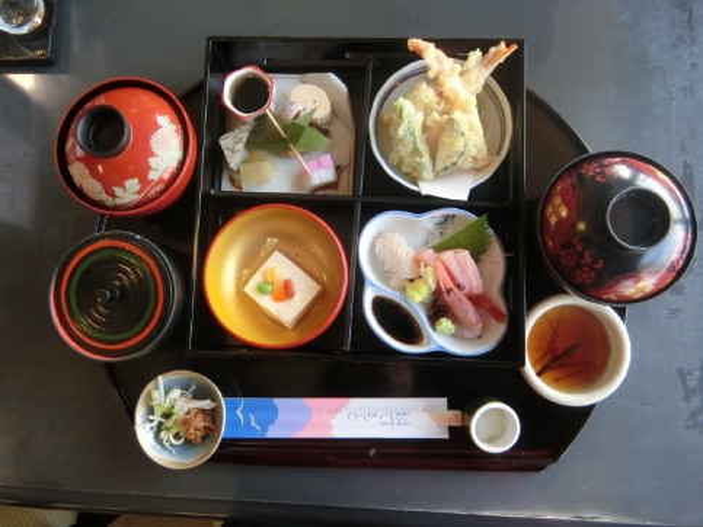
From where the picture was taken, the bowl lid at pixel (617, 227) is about 60.8 centimeters away.
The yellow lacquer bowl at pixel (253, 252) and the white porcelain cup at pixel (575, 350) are 28.7 centimeters apart.
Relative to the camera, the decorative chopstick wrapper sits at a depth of 69.3 centimeters.
